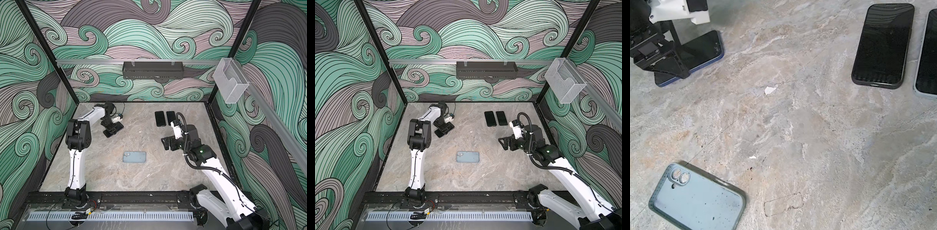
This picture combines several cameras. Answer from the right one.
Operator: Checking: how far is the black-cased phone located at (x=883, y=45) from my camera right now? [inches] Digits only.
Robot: 14.0
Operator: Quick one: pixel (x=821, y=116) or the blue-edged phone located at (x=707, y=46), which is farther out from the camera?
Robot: blue-edged phone located at (x=707, y=46)
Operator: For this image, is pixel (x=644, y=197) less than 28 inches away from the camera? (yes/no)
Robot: Yes
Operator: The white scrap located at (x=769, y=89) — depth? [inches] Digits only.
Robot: 15.5
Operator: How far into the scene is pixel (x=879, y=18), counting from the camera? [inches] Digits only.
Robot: 15.0
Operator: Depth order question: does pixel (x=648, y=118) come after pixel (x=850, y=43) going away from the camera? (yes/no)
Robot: Yes
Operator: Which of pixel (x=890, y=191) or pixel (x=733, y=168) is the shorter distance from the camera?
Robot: pixel (x=890, y=191)
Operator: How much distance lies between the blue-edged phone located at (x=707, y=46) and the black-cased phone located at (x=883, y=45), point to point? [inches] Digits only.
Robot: 13.1
